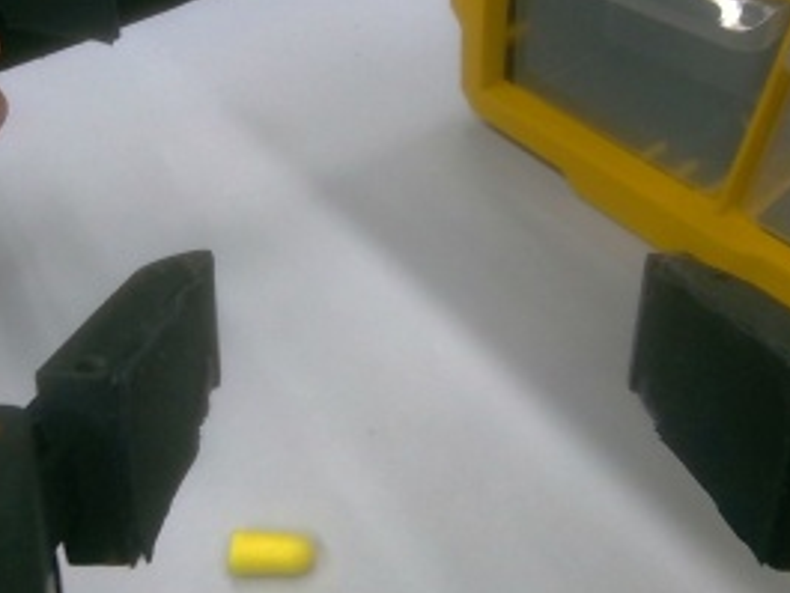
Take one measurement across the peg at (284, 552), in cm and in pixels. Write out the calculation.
Physical size ≈ 2.6 cm
Edges: (228, 552), (317, 552)
Size in pixels = 317 - 228 = 89 px
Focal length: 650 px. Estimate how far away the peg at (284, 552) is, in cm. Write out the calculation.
Distance from the camera = focal length · physical size / size in pixels = 650 · 2.6 / 89 = 19.0 cm
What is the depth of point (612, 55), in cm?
25.6
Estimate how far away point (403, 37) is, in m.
0.389
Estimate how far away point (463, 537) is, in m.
0.196
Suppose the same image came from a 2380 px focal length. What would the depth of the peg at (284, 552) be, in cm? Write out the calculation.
Distance from the camera = focal length · physical size / size in pixels = 2380 · 2.6 / 89 = 69.5 cm
